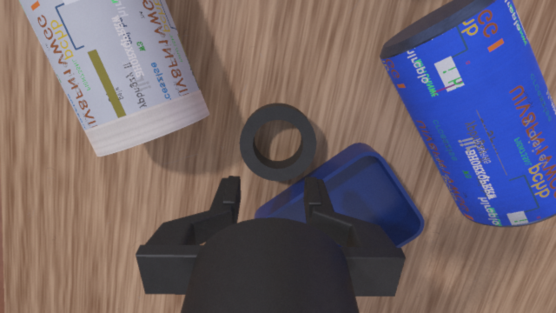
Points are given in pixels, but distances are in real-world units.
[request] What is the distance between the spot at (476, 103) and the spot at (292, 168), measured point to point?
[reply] about 10.8 centimeters
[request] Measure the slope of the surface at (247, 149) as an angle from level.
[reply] about 0°
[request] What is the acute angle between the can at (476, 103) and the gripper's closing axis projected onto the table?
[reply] about 57°
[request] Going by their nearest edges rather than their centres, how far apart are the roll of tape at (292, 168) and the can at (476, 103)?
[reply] about 5.4 centimeters
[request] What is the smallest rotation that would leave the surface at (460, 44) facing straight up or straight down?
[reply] about 16°
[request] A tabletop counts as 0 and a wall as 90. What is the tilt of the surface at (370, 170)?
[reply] about 0°
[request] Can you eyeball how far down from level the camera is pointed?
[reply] about 75°
